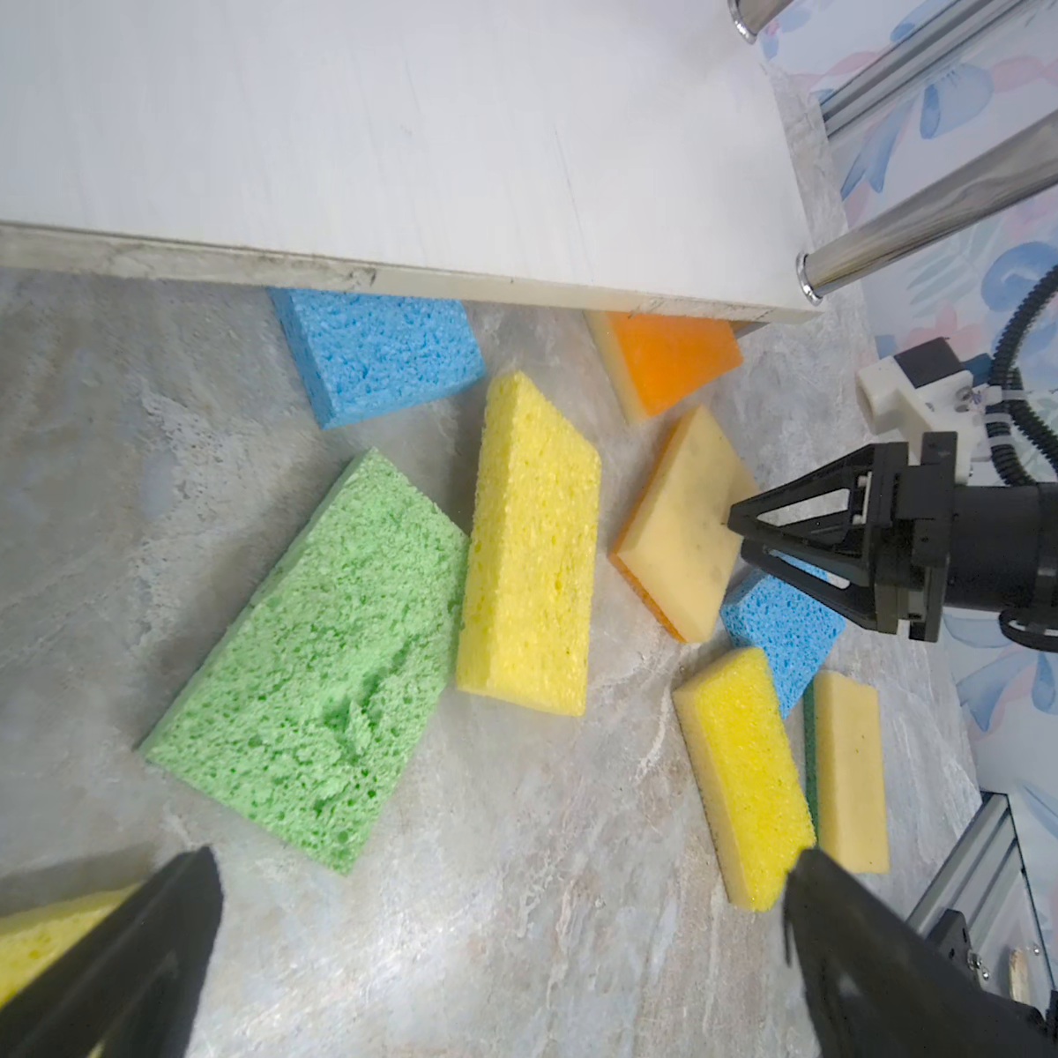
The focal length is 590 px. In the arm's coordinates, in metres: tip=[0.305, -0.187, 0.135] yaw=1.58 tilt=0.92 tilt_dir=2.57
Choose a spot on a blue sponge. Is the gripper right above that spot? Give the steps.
Blue sponge: pixel (383, 354)
Going straight down, the gripper lands at: (284, 805)
Gap right in the image ≈ 0.023 m
Gap up in the image ≈ 0.150 m
Image right, in the arm's axes = (cos(yaw), sin(yaw)) = (cos(1.58), sin(1.58)) = (-0.009, 1.000)
Image up, in the arm's axes = (-sin(yaw), cos(yaw)) = (-1.000, -0.009)
Move = gap right × image right + gap up × image up = 0.023 × (-0.009, 1.000) + 0.150 × (-1.000, -0.009) = (-0.150, 0.022) m
Target = tip + move = (0.305, -0.187) + (-0.150, 0.022) = (0.155, -0.165) m
Length of the move = √((-0.150)² + 0.022²) = 0.152 m
Lined up (within 0.02 m)? 0.152 ≥ 0.02, so no
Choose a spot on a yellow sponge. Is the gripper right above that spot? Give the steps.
Yellow sponge: pixel (723, 703)
Going straight down, the gripper lands at: (284, 805)
Gap right in the image ≈ 0.232 m
Gap up in the image ≈ 0.029 m
Image right, in the arm's axes = (cos(yaw), sin(yaw)) = (cos(1.58), sin(1.58)) = (-0.009, 1.000)
Image up, in the arm's axes = (-sin(yaw), cos(yaw)) = (-1.000, -0.009)
Move = gap right × image right + gap up × image up = 0.232 × (-0.009, 1.000) + 0.029 × (-1.000, -0.009) = (-0.031, 0.232) m
Target = tip + move = (0.305, -0.187) + (-0.031, 0.232) = (0.274, 0.045) m
Length of the move = √((-0.031)² + 0.232²) = 0.234 m
Lined up (within 0.02 m)? 0.234 ≥ 0.02, so no
